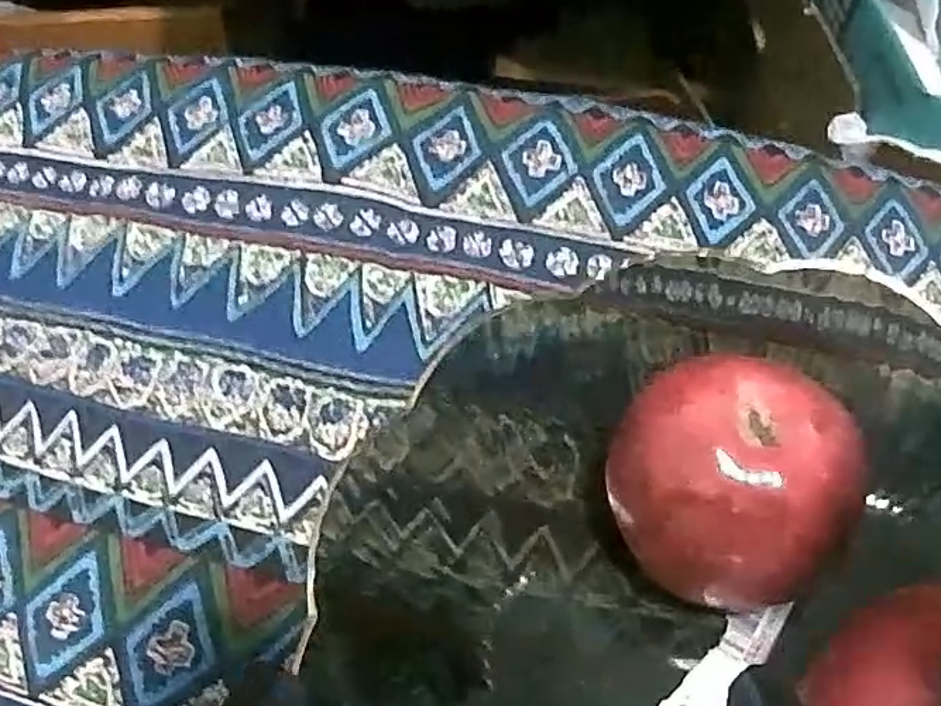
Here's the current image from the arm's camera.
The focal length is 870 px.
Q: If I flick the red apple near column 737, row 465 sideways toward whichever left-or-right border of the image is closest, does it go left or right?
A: Right
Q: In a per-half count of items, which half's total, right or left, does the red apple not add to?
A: Left
